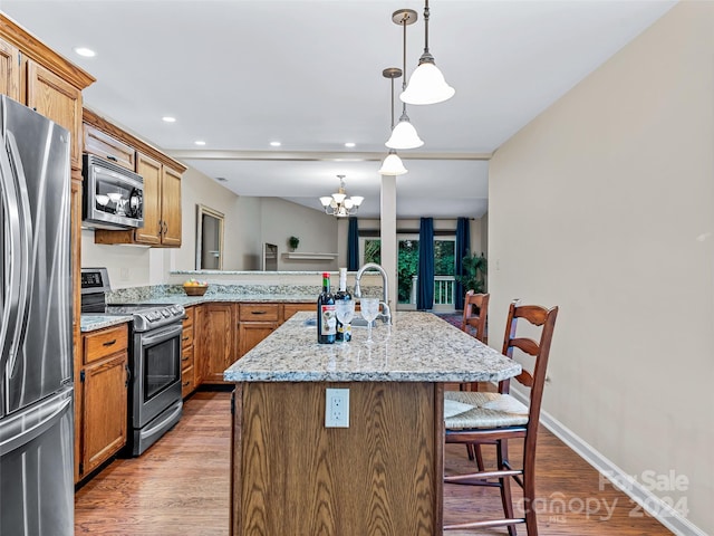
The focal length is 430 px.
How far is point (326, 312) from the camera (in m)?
1.659
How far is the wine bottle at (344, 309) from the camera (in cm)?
173.3
